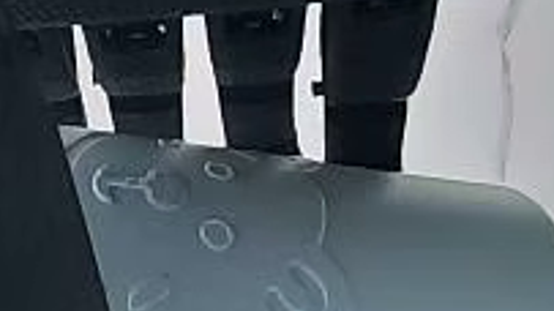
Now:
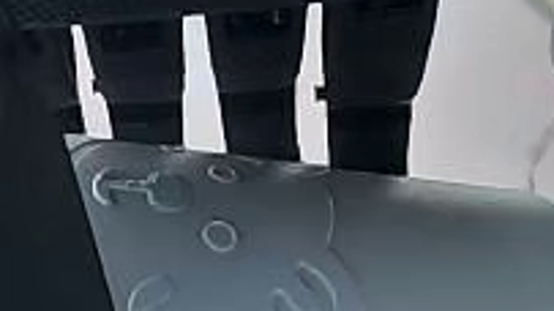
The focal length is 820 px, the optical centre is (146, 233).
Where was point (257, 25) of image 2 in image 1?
on the gripper
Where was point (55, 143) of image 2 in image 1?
on the gripper
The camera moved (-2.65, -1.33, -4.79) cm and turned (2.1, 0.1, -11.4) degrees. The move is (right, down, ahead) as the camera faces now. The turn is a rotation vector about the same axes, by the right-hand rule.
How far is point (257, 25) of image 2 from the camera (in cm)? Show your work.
Match in image 1: it moves with the camera, so can't triangulate
Depth ≈ 13.2 cm
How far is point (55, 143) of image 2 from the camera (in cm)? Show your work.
Match in image 1: it moves with the camera, so can't triangulate
Depth ≈ 7.8 cm
